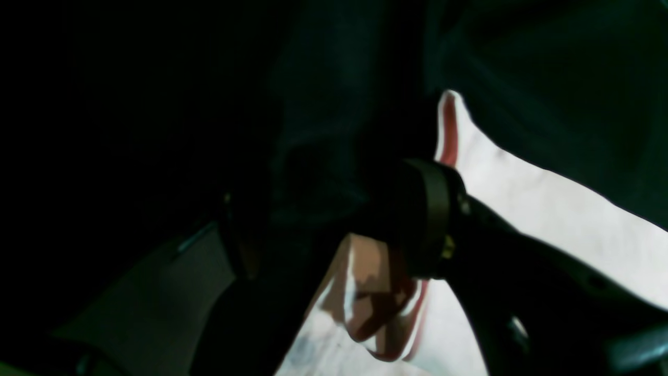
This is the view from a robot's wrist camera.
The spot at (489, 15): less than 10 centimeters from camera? No
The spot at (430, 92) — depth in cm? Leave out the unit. 19.0
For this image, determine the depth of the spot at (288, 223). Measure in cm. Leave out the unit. 19.9
